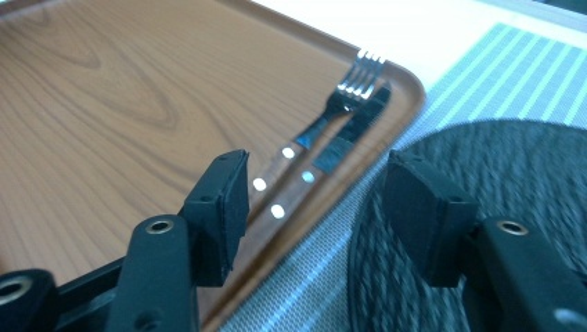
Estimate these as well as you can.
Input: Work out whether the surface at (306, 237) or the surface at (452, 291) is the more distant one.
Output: the surface at (306, 237)
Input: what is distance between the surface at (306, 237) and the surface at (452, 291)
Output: 69 mm
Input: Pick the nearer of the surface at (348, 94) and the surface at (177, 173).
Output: the surface at (177, 173)
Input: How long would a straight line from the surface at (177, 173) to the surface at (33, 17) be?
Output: 267 mm
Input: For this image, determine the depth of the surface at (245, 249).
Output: 139 mm
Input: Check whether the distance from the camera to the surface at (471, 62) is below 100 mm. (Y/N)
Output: N
